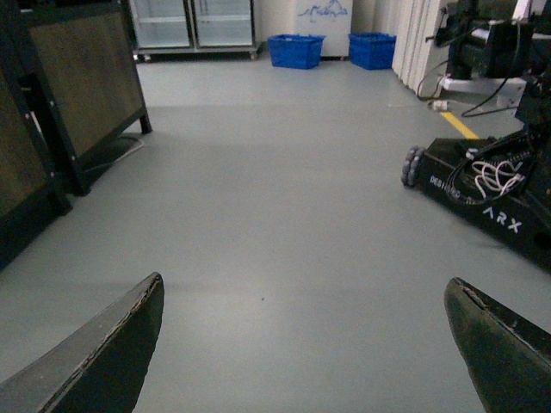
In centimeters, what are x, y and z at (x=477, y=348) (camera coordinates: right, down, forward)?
(5.0, 3.5, 8.5)

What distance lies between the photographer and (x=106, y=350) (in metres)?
0.07

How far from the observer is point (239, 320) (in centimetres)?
76.9

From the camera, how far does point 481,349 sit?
83mm

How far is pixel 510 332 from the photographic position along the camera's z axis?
7.4 centimetres

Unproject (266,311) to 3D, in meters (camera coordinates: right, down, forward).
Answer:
(-0.022, 0.233, 0.788)

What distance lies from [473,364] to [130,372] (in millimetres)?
85

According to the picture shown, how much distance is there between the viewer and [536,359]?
6.8 centimetres

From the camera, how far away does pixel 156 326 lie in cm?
9.3

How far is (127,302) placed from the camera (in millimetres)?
82

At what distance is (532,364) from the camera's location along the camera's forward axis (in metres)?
0.07

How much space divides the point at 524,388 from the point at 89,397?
0.292 ft

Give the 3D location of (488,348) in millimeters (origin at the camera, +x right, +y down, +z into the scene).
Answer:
(51, 33, 81)

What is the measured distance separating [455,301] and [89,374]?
3.54 inches

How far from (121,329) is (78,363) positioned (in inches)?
0.45

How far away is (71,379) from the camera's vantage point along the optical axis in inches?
2.41
